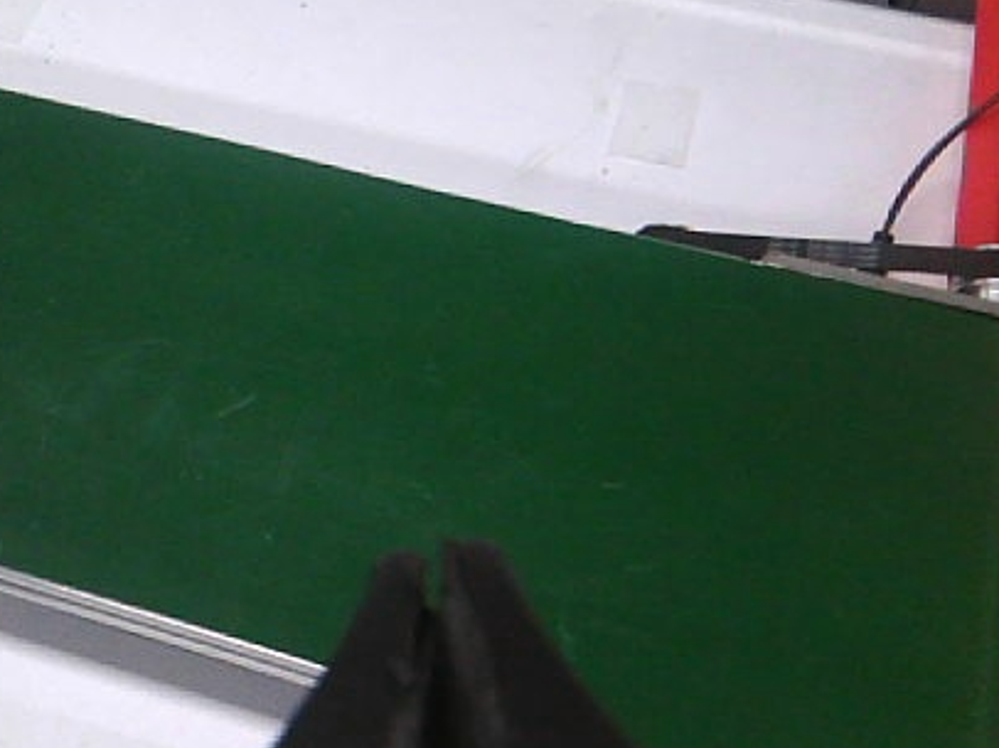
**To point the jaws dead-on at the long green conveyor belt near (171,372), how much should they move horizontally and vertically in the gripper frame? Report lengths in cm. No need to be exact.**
The gripper should go 7 centimetres to the left and 6 centimetres down.

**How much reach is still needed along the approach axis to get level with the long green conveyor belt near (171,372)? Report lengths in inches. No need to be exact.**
That'd be 8 inches.

